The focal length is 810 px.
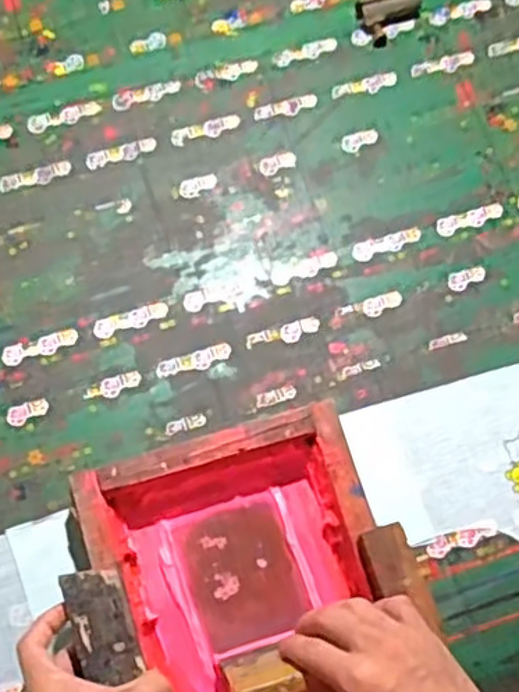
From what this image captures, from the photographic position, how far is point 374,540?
55.9 cm

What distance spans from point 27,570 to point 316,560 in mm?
219

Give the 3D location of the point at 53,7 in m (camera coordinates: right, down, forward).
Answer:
(-0.191, -0.306, 0.792)

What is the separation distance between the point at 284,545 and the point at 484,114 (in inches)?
16.98

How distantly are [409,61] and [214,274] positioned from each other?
0.276 meters

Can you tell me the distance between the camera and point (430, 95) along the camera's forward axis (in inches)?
30.45

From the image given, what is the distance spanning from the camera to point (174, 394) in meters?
0.651

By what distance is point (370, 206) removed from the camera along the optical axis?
2.388ft

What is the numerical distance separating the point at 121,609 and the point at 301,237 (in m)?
0.349

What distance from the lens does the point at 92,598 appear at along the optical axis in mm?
527

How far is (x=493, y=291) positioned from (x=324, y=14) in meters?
0.307

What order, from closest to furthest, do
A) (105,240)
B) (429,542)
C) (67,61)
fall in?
(429,542), (105,240), (67,61)

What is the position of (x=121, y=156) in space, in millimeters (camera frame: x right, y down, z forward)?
(-121, -162, 733)

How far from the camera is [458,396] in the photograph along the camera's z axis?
663 mm

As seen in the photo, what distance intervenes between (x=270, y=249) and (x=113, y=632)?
34.5cm

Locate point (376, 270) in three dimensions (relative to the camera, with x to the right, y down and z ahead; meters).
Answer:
(0.098, -0.061, 0.704)

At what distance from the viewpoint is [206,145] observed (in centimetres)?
74.4

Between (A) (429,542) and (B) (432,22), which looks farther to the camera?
(B) (432,22)

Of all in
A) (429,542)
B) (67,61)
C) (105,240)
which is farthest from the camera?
(67,61)

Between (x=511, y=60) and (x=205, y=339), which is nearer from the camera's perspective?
(x=205, y=339)

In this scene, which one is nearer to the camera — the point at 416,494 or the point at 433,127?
the point at 416,494

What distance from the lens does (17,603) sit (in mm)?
575

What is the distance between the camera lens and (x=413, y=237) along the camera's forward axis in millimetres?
717
